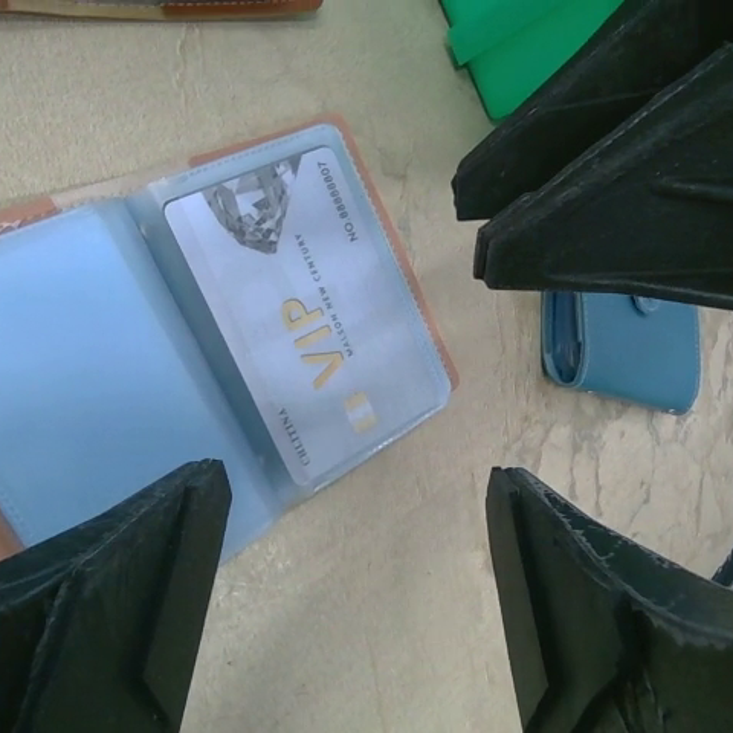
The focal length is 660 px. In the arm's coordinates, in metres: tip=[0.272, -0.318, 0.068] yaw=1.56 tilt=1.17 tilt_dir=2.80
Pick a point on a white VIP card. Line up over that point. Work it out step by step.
White VIP card: at (278, 232)
Going straight down, the gripper lands at: (261, 485)
Gap right in the image ≈ -0.005 m, after correcting for the viewing angle (in raw pixels, the point is right of the landing spot)
Gap up in the image ≈ 0.070 m
Image right, in the arm's axes = (cos(yaw), sin(yaw)) = (cos(1.56), sin(1.56)) = (0.011, 1.000)
Image up, in the arm's axes = (-sin(yaw), cos(yaw)) = (-1.000, 0.011)
Move = gap right × image right + gap up × image up = -0.005 × (0.011, 1.000) + 0.070 × (-1.000, 0.011) = (-0.070, -0.004) m
Target = tip + move = (0.272, -0.318) + (-0.070, -0.004) = (0.202, -0.322) m
Length of the move = √((-0.070)² + (-0.004)²) = 0.070 m
Lined up to begin with (within 0.02 m)? 0.070 ≥ 0.02, so no
